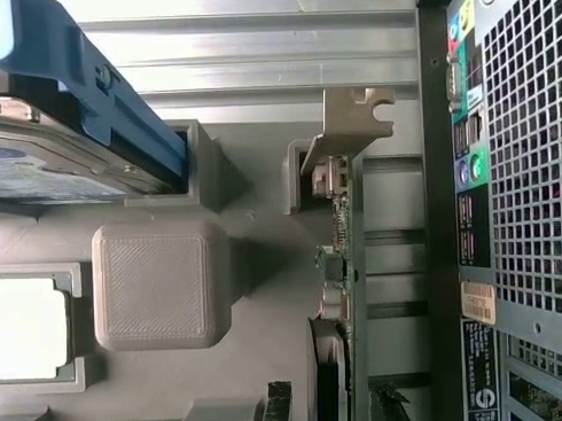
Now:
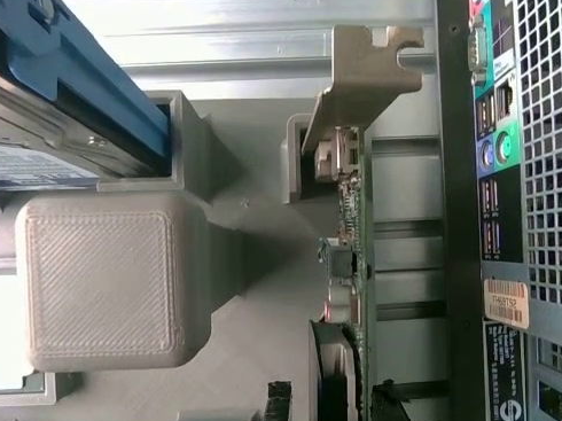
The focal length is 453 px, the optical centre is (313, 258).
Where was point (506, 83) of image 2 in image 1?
[477, 112]
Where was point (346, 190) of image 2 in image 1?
[339, 206]
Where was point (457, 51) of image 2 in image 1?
[437, 81]
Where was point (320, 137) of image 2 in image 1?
[316, 162]
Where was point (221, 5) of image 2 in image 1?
[228, 39]
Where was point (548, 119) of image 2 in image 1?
[508, 147]
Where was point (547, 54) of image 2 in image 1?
[507, 92]
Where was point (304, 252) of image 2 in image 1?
[303, 257]
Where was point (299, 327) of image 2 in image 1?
[299, 321]
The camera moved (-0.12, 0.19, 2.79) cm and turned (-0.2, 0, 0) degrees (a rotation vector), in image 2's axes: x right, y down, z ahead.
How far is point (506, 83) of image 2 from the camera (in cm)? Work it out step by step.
Match in image 1: (477, 112)
Lens distortion: small
Corrected for the turn = (477, 112) rotated by (0.2, 0, 0) degrees = (477, 110)
Disparity in x = 477 - 506 = -29 px
Pixels from centre = 477 - 313 = 164 px
Depth = (focal length * move right - pixels from centre * move ahead) / disparity = (453 * (-0.12) - 164 * 2.79) / (-29) = (-54.36 - 457.56) / (-29) = -511.92 / (-29) = 17.7 cm
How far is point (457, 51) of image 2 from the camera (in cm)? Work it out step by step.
Match in image 1: (437, 81)
Lens distortion: small
Corrected for the turn = (437, 81) rotated by (0.2, 0, 0) degrees = (437, 79)
Disparity in y = 79 - 51 = 28 px
Pixels from centre = 79 - 258 = -179 px
Depth = (focal length * move down - pixels from centre * move ahead) / disparity = (453 * 0.19 - (-179) * 2.79) / 28 = (86.07 - (-499.41)) / 28 = 585.48 / 28 = 20.9 cm
